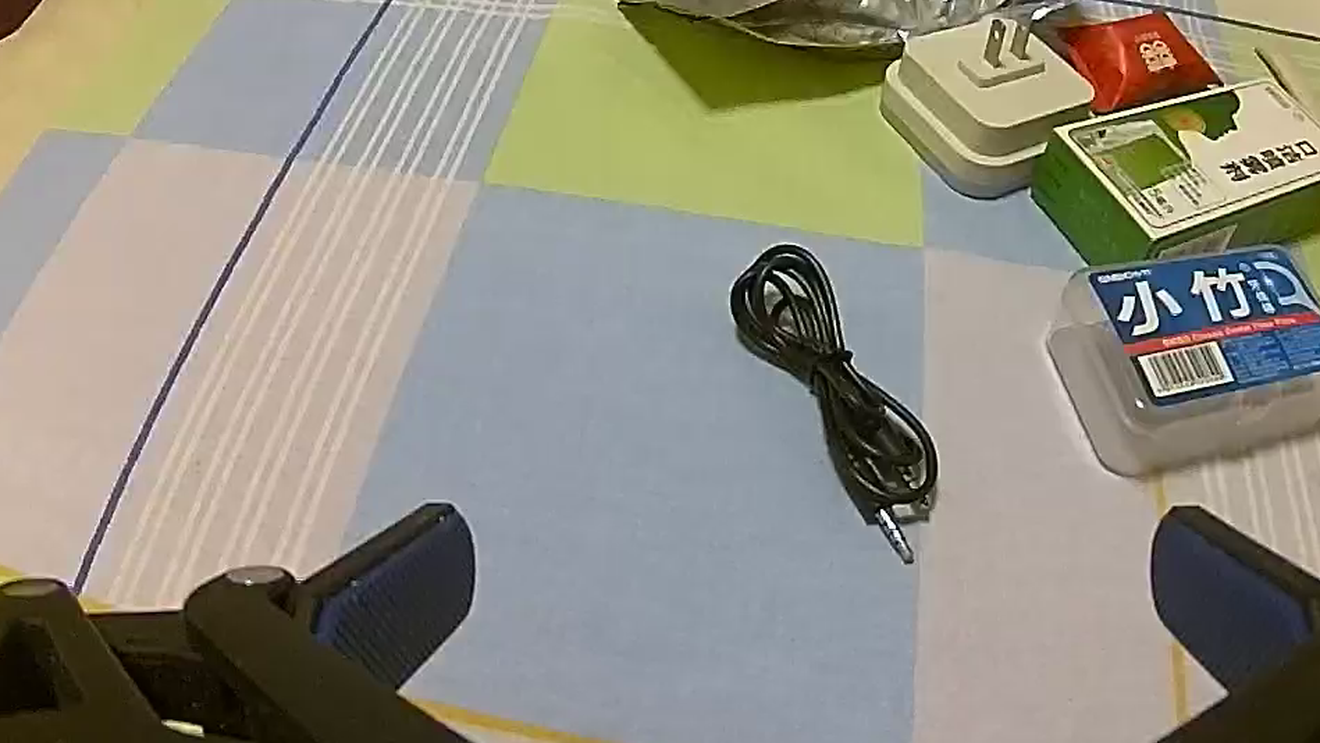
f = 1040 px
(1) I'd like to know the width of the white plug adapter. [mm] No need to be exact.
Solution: 59 millimeters
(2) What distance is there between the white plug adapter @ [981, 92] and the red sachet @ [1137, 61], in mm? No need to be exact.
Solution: 86 millimeters
